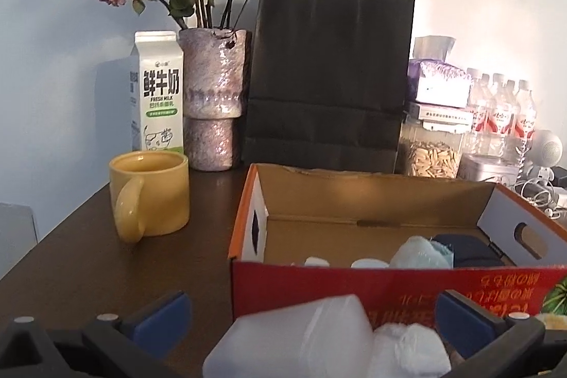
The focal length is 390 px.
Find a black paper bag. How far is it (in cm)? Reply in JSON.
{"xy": [332, 77], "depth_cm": 59.6}
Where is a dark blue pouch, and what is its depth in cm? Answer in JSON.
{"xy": [468, 250], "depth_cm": 37.8}
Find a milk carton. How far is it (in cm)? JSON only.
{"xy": [159, 98], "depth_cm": 53.7}
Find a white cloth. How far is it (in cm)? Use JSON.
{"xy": [412, 350], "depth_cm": 18.7}
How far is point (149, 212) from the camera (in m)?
0.389
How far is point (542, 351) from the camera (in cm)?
8.1
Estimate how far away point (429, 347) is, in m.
0.187
